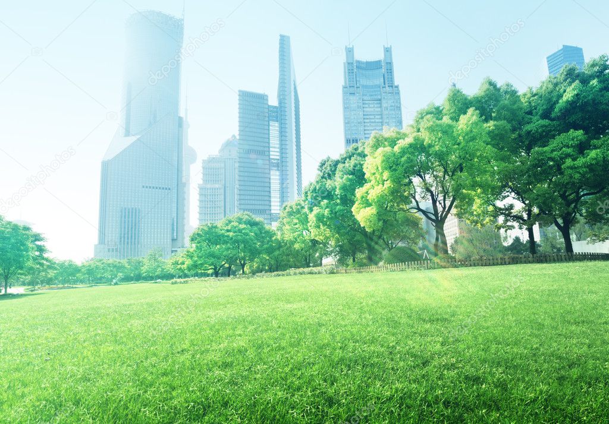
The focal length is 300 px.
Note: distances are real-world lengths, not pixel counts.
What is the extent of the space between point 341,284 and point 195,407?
11311 millimetres

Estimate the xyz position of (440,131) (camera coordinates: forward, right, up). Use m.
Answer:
(22.98, 10.26, 6.08)

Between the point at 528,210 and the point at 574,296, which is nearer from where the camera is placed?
the point at 574,296

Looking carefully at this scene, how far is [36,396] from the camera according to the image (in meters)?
2.93

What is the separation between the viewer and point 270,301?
875 cm

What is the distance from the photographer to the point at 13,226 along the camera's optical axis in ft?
104

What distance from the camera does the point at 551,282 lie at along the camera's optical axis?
9156 mm

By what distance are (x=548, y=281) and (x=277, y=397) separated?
1016 centimetres

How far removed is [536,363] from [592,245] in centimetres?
4834

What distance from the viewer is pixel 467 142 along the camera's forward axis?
2247 cm

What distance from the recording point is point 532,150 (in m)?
22.3

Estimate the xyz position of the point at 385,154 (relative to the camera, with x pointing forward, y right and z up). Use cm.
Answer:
(2420, 645, 461)

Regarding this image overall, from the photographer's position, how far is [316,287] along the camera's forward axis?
43.0 ft

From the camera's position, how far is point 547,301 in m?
6.34

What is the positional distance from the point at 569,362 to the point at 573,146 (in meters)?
24.4

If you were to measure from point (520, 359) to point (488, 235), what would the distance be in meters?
61.6

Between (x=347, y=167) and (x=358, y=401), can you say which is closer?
(x=358, y=401)

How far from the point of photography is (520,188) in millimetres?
23484

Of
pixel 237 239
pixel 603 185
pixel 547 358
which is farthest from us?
pixel 237 239

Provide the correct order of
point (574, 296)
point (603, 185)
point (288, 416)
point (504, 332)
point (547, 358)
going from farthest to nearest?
1. point (603, 185)
2. point (574, 296)
3. point (504, 332)
4. point (547, 358)
5. point (288, 416)

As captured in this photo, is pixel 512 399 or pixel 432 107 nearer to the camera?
pixel 512 399

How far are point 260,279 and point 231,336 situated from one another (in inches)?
976

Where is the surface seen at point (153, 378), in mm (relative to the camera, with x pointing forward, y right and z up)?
(3207, -1588, -1758)
